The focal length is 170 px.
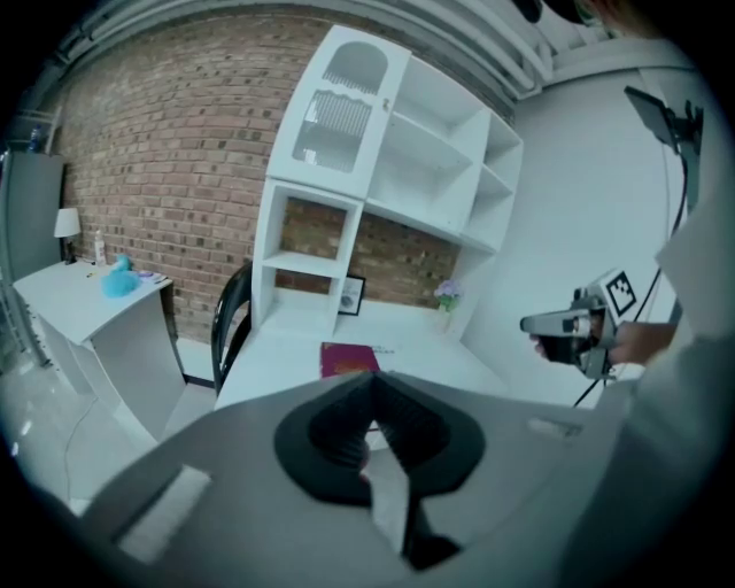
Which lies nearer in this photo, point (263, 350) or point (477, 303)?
point (263, 350)

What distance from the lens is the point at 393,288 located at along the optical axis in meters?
1.010

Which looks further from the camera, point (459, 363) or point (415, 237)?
point (415, 237)

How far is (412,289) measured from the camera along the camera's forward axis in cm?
105.4

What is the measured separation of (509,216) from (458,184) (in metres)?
0.309

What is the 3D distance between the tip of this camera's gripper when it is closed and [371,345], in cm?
58.4

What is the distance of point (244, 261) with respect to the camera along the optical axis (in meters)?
0.715

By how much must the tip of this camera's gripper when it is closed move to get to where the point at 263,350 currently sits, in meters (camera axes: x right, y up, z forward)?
(-0.340, -0.134, 0.360)

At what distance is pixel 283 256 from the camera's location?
1.953ft

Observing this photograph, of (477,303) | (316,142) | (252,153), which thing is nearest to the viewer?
(316,142)

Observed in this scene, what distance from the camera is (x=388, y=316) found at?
959mm

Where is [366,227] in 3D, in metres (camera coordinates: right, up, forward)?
(-0.021, 0.312, 0.838)

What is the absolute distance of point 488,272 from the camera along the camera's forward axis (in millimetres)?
784

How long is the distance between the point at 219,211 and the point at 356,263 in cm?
71.3

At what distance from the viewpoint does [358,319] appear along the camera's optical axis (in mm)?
850

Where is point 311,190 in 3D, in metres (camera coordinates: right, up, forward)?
(-0.173, 0.293, 0.452)

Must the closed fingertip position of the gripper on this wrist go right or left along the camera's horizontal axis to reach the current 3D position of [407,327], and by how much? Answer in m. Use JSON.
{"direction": "right", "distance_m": 0.184}

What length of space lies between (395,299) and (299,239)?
2.070 ft

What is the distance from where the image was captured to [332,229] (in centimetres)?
79.4

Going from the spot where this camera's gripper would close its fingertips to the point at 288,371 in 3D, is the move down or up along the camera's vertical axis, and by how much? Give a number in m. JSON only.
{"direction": "down", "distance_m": 0.175}

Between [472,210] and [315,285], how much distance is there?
0.984 m

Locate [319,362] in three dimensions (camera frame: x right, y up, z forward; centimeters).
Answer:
(-15.1, -21.3, 47.9)

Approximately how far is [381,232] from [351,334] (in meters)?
0.528

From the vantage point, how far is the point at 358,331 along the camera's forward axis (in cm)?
74.8

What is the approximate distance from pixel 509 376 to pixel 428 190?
3.407 ft

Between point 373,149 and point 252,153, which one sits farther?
point 252,153

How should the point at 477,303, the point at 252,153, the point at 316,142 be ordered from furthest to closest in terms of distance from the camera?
the point at 477,303 → the point at 252,153 → the point at 316,142
